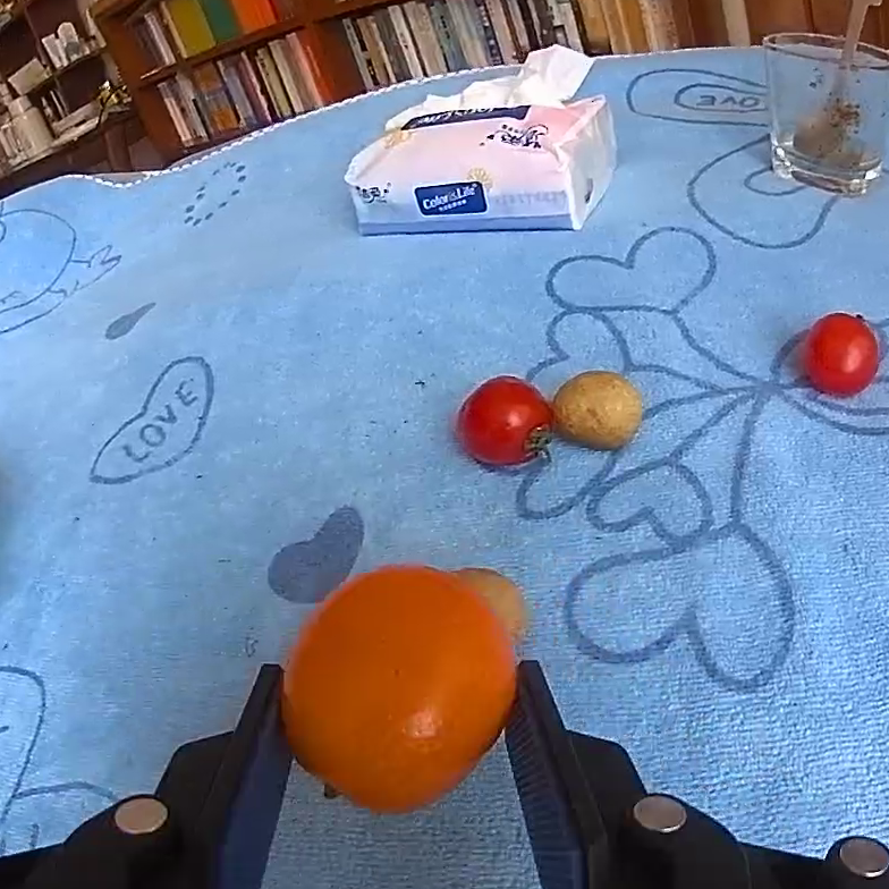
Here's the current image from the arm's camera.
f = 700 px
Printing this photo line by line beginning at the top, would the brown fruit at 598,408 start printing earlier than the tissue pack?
no

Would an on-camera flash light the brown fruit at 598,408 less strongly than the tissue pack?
no

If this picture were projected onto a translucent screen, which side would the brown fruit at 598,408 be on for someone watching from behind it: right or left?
left

